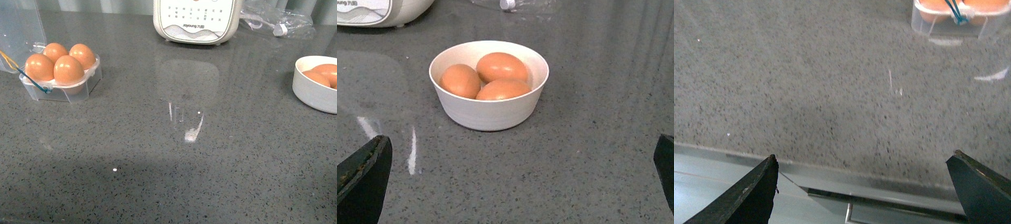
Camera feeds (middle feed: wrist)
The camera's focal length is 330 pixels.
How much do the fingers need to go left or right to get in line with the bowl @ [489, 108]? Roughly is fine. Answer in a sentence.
The arm's lateral step to align the jaws with the bowl @ [489, 108] is 10 mm left.

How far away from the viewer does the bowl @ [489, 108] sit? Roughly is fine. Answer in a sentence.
The bowl @ [489, 108] sits 283 mm from the camera.

